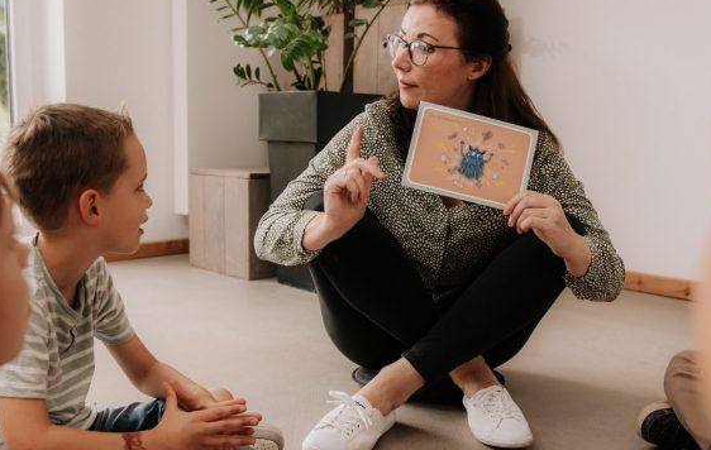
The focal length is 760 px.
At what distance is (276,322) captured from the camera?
215cm

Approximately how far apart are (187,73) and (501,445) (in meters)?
2.23

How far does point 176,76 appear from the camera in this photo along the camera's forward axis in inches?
123

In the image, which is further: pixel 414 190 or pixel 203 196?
pixel 203 196

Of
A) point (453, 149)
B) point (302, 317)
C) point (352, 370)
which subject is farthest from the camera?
point (302, 317)

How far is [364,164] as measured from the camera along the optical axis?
1309 millimetres

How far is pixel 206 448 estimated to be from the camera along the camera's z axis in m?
0.98

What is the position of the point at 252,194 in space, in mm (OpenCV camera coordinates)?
(-379, -113, 2782)

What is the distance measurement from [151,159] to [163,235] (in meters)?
0.33

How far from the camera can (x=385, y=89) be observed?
9.35 ft

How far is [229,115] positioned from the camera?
10.6ft

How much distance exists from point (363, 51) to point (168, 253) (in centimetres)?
118

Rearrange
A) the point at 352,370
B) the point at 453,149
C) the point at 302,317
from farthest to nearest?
the point at 302,317 > the point at 352,370 > the point at 453,149

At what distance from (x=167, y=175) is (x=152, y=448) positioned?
2.34m

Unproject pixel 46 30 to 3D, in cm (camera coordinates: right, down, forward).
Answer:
(-116, -73, 284)

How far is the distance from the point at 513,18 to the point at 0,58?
1.94 meters

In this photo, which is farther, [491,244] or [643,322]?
[643,322]

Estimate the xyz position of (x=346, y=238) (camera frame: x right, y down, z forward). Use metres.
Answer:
(-0.02, 0.02, 1.38)

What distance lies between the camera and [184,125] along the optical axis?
122 inches

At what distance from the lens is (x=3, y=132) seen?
2.85 meters

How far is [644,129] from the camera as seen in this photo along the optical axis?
2667 millimetres

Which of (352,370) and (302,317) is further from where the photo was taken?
(302,317)

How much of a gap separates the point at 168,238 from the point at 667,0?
2.11 metres
